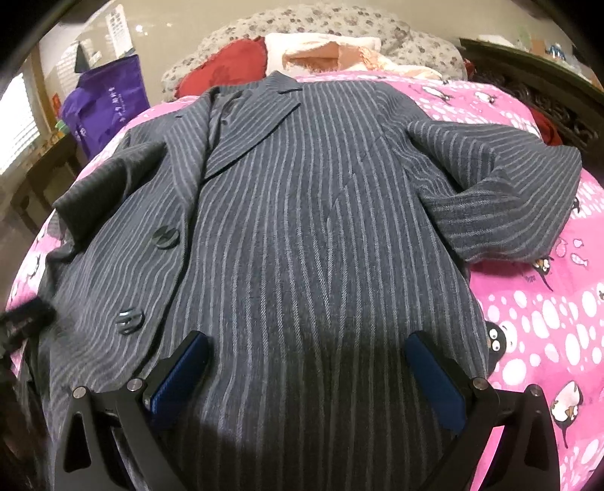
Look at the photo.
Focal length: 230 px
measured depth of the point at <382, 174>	150 millimeters.
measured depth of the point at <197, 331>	101 millimeters.
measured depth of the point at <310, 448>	78 millimeters.
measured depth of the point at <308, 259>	131 millimeters.
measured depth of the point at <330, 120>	191 millimeters.
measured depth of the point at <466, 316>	96 millimeters.
